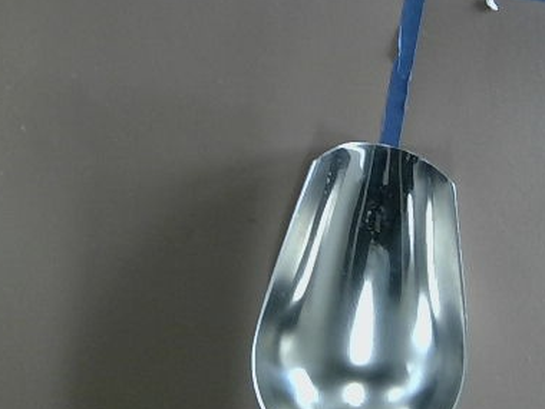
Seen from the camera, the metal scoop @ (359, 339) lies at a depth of 31.6 cm.
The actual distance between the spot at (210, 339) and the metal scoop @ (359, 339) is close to 8.0 cm.
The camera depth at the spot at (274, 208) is 33.8 cm.
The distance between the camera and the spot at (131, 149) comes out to 34.2 cm.
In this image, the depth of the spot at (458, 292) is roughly 31.6 cm.
